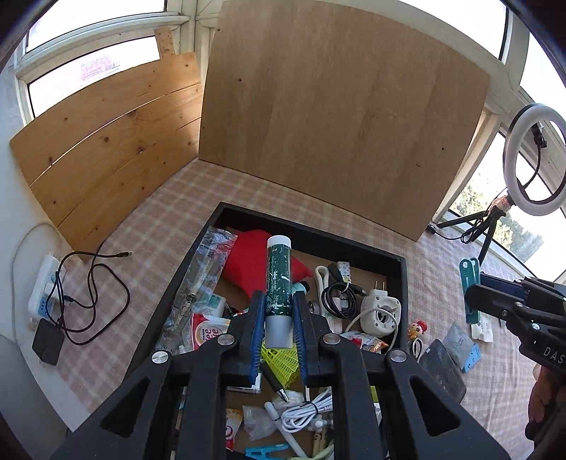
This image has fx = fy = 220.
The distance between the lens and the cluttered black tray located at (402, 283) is 0.28 m.
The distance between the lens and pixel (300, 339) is 0.08 m.
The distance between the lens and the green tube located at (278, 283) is 0.12 m.
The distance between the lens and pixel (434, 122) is 0.26 m.
